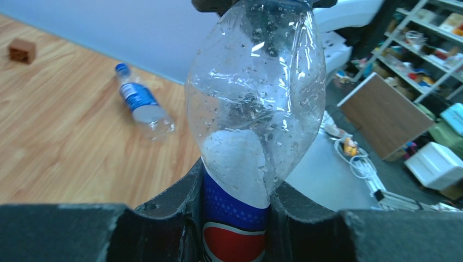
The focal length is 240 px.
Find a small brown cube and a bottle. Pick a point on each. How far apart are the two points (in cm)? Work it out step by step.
Small brown cube: pixel (21, 47), depth ≈ 45.0 cm
Bottle: pixel (152, 118), depth ≈ 44.7 cm
Gap in the image plane ≈ 28.8 cm
Depth gap = 45.0 - 44.7 = 0.3 cm
Total distance = √(gap in the image plane² + depth gap²) = √(28.8² + 0.3²) = 28.8 cm
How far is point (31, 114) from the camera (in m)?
0.39
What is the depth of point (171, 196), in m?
0.08
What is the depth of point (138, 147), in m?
0.45
